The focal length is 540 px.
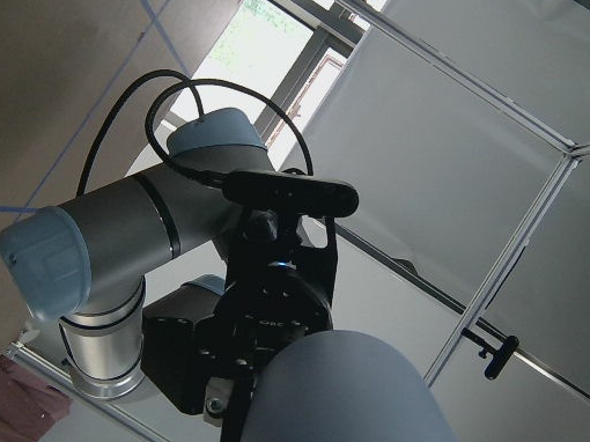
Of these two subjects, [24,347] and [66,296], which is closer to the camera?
[66,296]

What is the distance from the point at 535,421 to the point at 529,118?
196.8cm

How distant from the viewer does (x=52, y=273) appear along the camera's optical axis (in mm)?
387

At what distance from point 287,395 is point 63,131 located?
81.5cm

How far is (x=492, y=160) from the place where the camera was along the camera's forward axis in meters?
2.65

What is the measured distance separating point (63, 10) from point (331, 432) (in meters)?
0.68

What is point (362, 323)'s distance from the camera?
2645mm

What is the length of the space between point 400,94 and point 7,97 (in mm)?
2193

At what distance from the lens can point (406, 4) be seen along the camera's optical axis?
8.817ft

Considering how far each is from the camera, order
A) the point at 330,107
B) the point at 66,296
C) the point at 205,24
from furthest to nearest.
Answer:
the point at 330,107
the point at 205,24
the point at 66,296

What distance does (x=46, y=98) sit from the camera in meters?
0.77

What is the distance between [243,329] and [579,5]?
120.82 inches

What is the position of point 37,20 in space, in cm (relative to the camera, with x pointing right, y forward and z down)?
(-30.5, 63.5, -23.8)

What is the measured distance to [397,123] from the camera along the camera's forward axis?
263.5cm

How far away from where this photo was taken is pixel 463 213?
2663 millimetres

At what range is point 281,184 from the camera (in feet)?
1.10

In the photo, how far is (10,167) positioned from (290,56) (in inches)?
86.19

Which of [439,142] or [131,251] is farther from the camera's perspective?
[439,142]

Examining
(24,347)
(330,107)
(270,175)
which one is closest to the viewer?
(270,175)

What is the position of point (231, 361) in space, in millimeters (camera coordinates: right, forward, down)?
(-29, 249, 65)

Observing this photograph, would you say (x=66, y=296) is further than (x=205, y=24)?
No

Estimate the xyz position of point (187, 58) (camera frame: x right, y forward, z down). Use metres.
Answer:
(-0.241, 1.206, -0.366)

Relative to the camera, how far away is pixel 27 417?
248.4 centimetres
